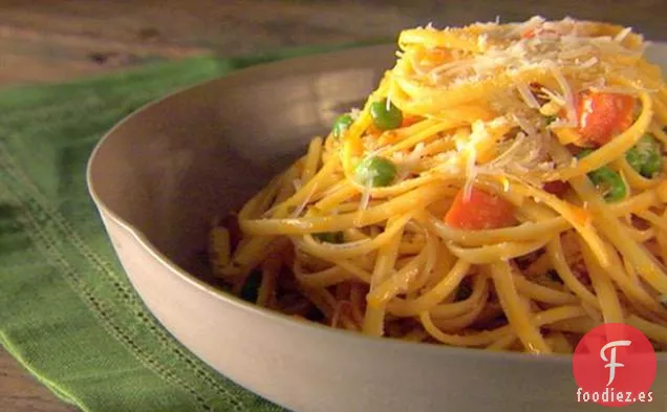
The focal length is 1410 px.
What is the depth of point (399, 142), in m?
0.383
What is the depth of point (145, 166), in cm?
40.6
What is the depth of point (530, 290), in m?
0.360
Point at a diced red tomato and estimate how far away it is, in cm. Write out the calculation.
Location: (479, 211)
Edges: (447, 212), (513, 211)
Size in the image = √((513 − 447)² + (212 − 211)²) = 66 px
Actual size ≈ 1.7 cm
Distance from the camera = focal length × actual size / size in the image = 1410 × 1.7 / 66 = 36.3 cm
